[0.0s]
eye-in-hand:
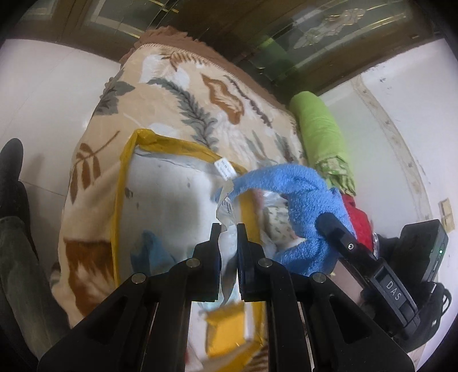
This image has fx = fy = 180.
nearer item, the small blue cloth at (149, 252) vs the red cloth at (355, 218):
the small blue cloth
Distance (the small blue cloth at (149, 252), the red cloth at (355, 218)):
68.9 centimetres
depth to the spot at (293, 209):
15.0 centimetres
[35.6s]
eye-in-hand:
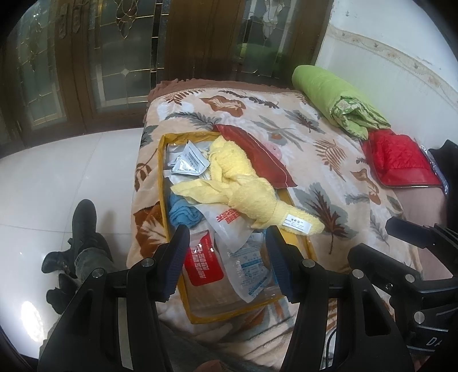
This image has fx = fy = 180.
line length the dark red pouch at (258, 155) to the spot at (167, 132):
23.8 centimetres
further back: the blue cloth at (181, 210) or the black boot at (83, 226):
the black boot
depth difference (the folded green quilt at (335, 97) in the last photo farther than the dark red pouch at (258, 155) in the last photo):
21.6 centimetres
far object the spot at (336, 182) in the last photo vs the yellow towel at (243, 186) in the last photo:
the spot at (336, 182) in the last photo
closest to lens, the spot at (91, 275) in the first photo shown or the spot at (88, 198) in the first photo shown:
the spot at (91, 275) in the first photo shown
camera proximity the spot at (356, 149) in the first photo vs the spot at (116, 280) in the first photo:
the spot at (116, 280) in the first photo
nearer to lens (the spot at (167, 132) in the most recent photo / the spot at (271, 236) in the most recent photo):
the spot at (271, 236) in the most recent photo
